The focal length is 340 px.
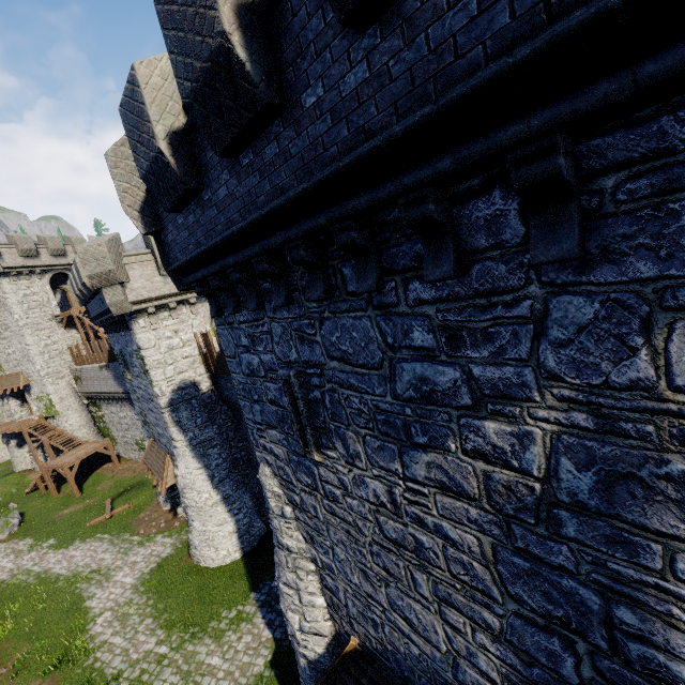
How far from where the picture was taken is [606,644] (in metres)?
3.42

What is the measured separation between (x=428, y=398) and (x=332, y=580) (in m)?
6.35

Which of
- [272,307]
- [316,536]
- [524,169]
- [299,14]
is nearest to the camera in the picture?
[524,169]

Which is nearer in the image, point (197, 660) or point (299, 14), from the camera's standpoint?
point (299, 14)

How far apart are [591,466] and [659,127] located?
258 cm

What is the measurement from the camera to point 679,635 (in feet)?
9.53

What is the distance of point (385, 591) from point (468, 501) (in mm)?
3490

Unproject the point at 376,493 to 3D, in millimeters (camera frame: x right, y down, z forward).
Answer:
(549, 2467, 5578)

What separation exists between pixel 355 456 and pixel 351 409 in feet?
2.96

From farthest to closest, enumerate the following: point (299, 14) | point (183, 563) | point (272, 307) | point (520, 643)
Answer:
point (183, 563) > point (272, 307) > point (520, 643) > point (299, 14)

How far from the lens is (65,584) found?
19406mm

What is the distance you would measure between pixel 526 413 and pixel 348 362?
2.46 metres

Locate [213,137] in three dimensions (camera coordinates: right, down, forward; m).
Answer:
(-1.63, -2.59, 4.32)

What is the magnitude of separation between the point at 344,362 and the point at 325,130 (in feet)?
9.75

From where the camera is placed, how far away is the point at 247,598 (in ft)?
52.1

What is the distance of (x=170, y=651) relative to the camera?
46.9 ft

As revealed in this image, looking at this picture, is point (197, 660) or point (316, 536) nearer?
point (316, 536)

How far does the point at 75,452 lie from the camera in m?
31.3

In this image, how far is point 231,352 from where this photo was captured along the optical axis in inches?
324

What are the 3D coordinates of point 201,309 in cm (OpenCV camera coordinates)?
(-751, -174, 1828)

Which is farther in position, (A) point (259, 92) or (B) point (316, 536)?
(B) point (316, 536)

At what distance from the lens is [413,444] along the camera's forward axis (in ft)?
15.0

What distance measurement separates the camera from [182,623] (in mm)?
15430
